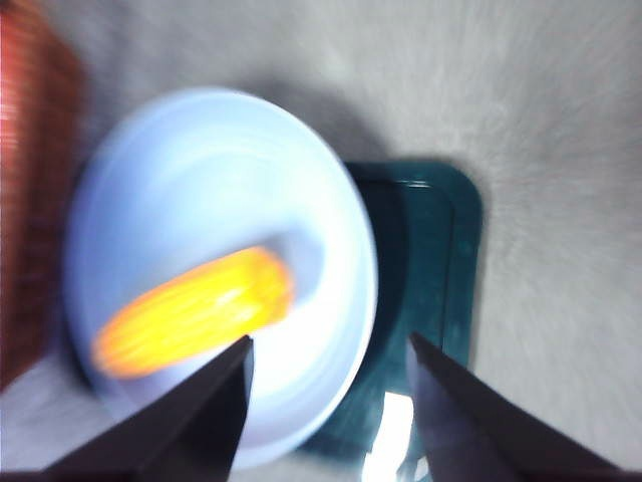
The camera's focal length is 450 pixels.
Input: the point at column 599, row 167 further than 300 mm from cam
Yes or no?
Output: No.
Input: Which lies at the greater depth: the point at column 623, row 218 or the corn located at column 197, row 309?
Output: corn located at column 197, row 309
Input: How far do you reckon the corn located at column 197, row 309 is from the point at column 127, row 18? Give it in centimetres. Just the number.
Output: 22.6
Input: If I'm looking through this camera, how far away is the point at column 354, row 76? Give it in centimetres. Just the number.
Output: 25.2
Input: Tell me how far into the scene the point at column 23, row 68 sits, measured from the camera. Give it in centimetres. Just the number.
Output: 27.2
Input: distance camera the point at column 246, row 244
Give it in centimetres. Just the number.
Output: 27.0
